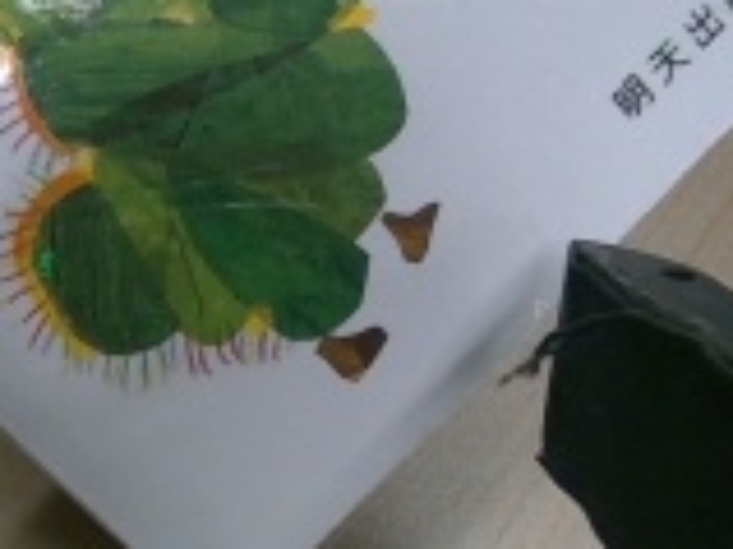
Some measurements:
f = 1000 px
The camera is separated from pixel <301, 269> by 9.5 centimetres.
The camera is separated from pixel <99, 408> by 9.2 centimetres.
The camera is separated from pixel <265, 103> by 9.3 centimetres.
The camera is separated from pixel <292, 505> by 9.6 centimetres.
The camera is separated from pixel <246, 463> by 9.5 centimetres.
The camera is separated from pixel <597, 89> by 10.1 centimetres.
